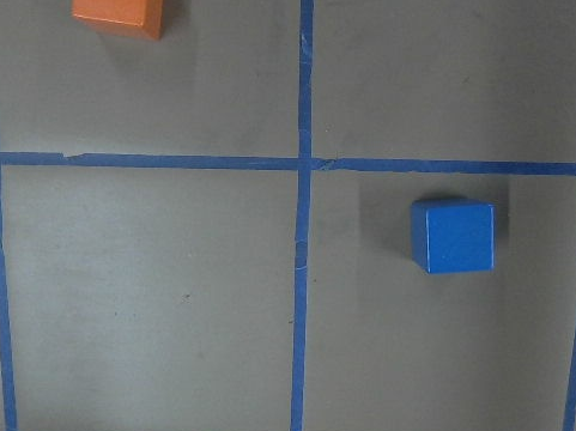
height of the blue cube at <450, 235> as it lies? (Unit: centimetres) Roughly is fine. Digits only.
5
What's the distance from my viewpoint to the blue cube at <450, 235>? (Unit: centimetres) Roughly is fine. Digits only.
40
